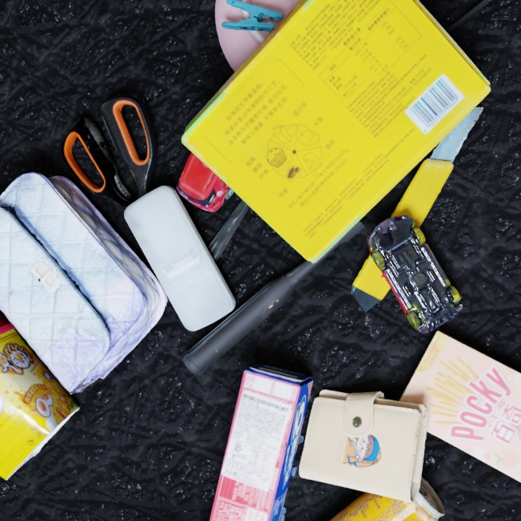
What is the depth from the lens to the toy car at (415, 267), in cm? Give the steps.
Opposite edges: (381, 222), (444, 324)
Real size parallel to the image plane ≈ 10.5 cm
Apparent size = √((444 − 381)² + (324 − 222)²) = 120 px
Focal length ≈ 740 px
Distance from the camera = focal length × real size ÷ apparent size = 740 × 10.5 ÷ 120 = 64.8 cm
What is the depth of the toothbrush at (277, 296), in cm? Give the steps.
Opposite edges: (186, 368), (360, 222)
Real size parallel to the image plane ≈ 21.2 cm
Apparent size = √((360 − 186)² + (368 − 222)²) = 227 px
Distance from the camera = focal length × real size ÷ apparent size = 740 × 21.2 ÷ 227 = 69.1 cm
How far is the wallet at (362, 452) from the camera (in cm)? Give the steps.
Opposite edges: (306, 428), (424, 455)
Real size parallel to the image plane ≈ 10.6 cm
Apparent size = √((424 − 306)² + (455 − 428)²) = 121 px
Distance from the camera = focal length × real size ÷ apparent size = 740 × 10.6 ÷ 121 = 64.8 cm
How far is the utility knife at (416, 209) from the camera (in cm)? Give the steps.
Opposite edges: (472, 109), (367, 311)
Real size parallel to the image plane ≈ 20.3 cm
Apparent size = √((472 − 367)² + (311 − 109)²) = 228 px
Distance from the camera = focal length × real size ÷ apparent size = 740 × 20.3 ÷ 228 = 65.9 cm
